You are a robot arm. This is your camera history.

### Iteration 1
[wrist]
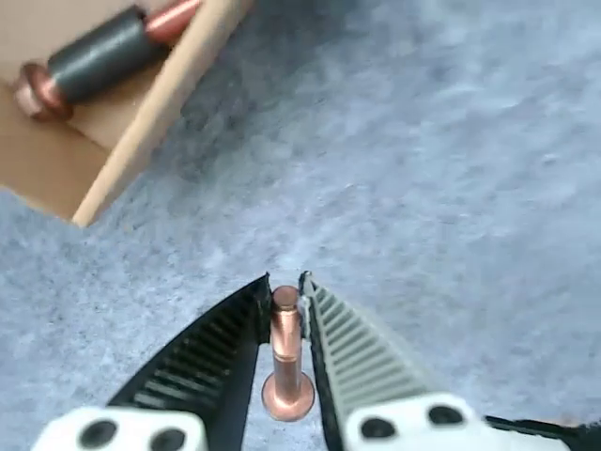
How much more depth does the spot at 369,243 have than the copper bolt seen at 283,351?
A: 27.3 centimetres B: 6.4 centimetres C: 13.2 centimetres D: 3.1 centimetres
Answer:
B: 6.4 centimetres
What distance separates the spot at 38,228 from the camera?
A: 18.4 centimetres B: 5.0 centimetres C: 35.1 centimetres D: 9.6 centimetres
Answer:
A: 18.4 centimetres
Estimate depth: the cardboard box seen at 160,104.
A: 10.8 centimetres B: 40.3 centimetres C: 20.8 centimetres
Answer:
A: 10.8 centimetres
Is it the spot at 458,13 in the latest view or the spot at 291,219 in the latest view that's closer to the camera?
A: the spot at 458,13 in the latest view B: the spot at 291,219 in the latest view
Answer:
A: the spot at 458,13 in the latest view
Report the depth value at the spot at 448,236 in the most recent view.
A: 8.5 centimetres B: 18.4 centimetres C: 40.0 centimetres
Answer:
B: 18.4 centimetres

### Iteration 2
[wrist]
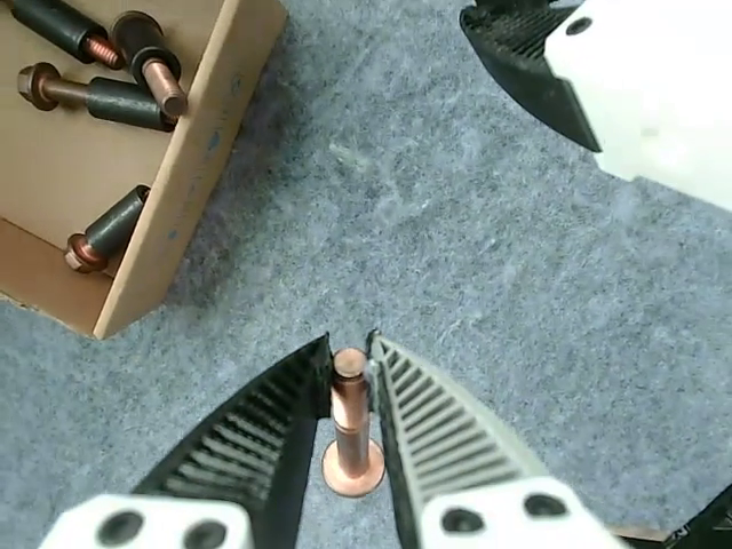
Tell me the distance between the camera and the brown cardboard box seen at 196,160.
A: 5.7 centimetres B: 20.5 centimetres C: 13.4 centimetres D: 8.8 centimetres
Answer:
B: 20.5 centimetres
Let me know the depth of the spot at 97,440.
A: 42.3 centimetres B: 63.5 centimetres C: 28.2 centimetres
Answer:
C: 28.2 centimetres
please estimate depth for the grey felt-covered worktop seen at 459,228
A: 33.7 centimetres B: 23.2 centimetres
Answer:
B: 23.2 centimetres
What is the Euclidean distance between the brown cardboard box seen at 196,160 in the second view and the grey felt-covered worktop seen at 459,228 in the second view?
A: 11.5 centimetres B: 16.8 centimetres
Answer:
A: 11.5 centimetres
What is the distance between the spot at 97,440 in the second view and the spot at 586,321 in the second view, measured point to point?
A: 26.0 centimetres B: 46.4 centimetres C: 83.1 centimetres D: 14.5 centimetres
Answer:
A: 26.0 centimetres
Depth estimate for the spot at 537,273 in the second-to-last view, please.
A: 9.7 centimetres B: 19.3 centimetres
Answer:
B: 19.3 centimetres
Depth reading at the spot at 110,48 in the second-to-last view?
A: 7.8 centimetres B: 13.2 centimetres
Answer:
B: 13.2 centimetres
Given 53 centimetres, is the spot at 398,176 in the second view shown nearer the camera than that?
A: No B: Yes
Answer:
B: Yes
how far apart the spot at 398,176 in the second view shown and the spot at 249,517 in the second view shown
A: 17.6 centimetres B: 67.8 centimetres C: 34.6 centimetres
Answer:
A: 17.6 centimetres
